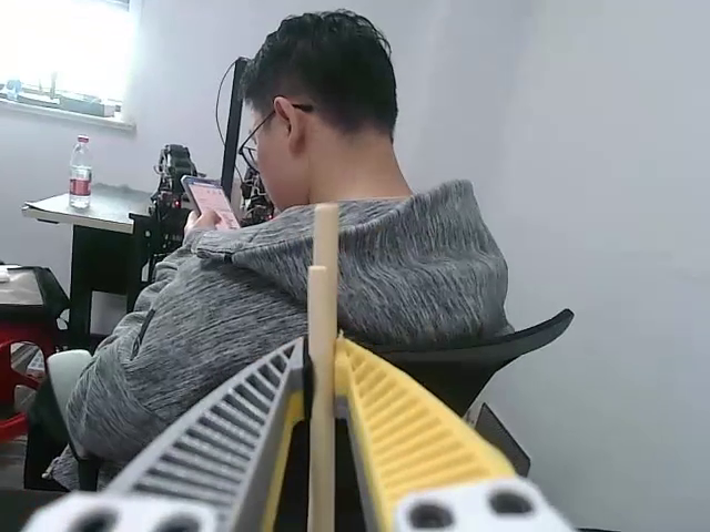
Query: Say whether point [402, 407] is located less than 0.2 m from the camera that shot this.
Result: Yes
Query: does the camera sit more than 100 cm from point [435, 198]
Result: No
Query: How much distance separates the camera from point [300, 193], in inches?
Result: About 22.2 in from the camera.
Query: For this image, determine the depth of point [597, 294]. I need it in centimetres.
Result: Roughly 116.7 cm from the viewpoint.
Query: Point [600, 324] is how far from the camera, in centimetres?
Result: Point [600, 324] sits about 114.8 cm away.
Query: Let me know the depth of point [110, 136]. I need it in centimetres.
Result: 181.9 cm, roughly.
